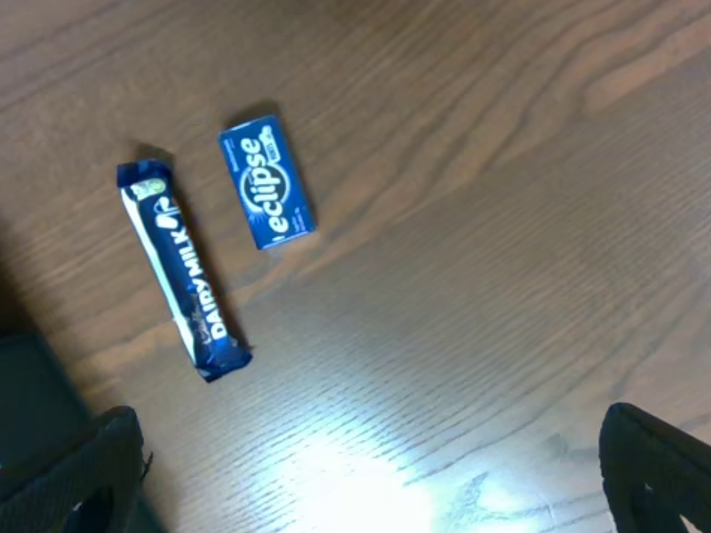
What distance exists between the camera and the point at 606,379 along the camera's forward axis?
328 mm

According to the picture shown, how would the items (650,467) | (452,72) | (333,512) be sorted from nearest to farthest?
(650,467) < (452,72) < (333,512)

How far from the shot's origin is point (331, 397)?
1.094 ft

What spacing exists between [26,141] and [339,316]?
0.241 metres

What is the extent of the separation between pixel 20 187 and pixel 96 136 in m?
0.063

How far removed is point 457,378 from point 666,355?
0.145m

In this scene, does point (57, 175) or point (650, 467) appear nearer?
point (650, 467)

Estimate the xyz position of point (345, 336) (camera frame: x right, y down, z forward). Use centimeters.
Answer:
(-0.7, 4.7, 33.1)

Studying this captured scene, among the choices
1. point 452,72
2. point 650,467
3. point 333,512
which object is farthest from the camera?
point 333,512

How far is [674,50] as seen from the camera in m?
0.313

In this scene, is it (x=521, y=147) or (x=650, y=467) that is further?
(x=521, y=147)

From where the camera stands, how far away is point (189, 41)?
1.052 ft

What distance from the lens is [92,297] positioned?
33.3 cm

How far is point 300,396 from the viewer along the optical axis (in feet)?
1.096

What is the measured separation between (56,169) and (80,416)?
17.0 centimetres

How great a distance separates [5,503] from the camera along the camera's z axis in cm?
6.3

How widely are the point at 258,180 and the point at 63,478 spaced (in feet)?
0.803

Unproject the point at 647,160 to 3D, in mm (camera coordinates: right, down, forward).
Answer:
(195, -70, 318)

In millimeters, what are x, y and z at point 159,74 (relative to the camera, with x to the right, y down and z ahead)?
(-130, -128, 323)

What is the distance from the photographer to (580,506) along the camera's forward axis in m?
0.335

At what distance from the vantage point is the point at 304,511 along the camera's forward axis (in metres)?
0.339

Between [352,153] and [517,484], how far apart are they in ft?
0.834
